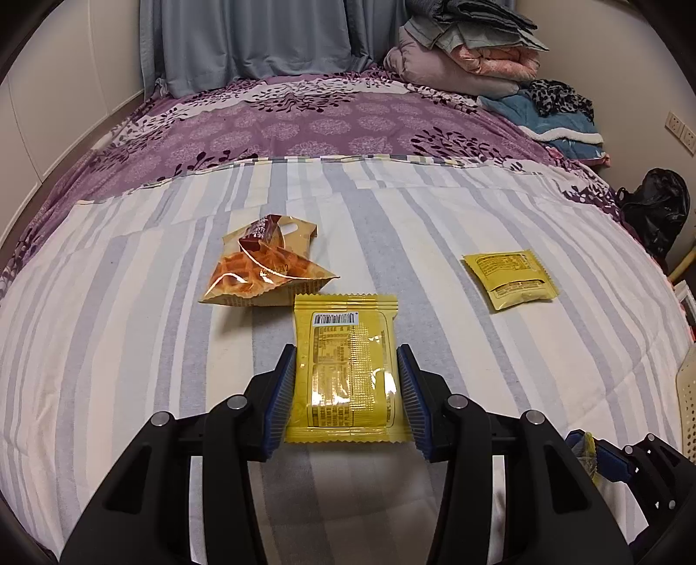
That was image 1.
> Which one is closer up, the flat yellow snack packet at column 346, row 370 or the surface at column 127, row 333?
the flat yellow snack packet at column 346, row 370
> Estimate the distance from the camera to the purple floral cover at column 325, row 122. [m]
around 0.554 m
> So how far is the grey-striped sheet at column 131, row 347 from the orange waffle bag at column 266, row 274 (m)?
around 0.123 m
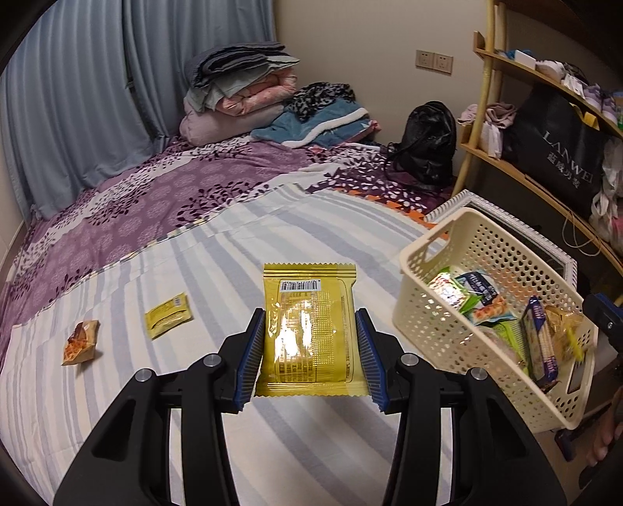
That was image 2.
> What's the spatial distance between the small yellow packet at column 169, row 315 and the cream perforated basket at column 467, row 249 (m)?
around 0.461 m
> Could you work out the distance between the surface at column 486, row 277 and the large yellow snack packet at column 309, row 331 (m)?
around 0.297 m
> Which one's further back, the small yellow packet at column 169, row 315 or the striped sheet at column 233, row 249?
the striped sheet
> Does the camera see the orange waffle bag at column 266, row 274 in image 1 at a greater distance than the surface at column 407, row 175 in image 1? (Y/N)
N
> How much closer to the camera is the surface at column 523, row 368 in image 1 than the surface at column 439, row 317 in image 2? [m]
0.052 m
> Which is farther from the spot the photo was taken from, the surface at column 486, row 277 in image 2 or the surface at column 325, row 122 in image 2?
the surface at column 325, row 122 in image 2
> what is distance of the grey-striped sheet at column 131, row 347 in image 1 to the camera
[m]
around 0.147 m
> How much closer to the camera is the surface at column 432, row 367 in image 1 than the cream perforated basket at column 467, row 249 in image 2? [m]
0.173 m
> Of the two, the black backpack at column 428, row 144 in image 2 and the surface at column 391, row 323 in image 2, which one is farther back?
the black backpack at column 428, row 144 in image 2
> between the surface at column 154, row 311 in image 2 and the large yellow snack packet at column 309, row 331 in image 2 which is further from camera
the surface at column 154, row 311 in image 2
